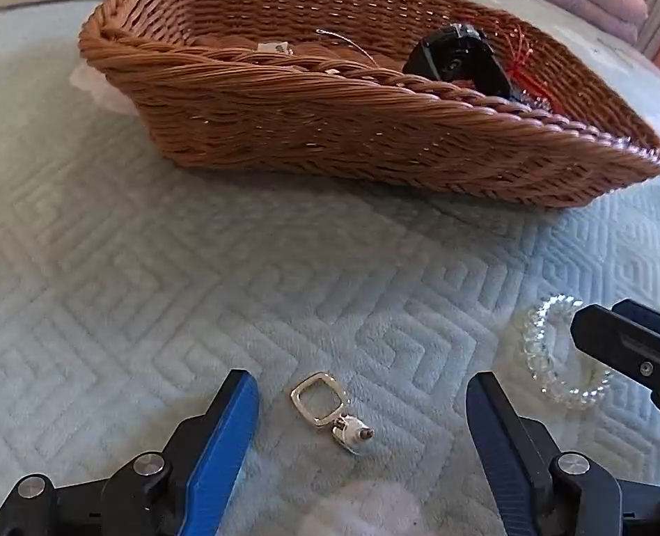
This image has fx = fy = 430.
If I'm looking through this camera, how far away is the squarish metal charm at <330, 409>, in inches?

Approximately 4.9 in.

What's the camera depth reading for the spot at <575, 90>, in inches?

Maybe 9.5 in.

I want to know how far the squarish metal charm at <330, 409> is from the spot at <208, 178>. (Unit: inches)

About 4.1 in apart.

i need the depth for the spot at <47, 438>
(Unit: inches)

Approximately 3.8 in.

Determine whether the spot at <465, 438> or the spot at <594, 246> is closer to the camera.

It's the spot at <465, 438>.

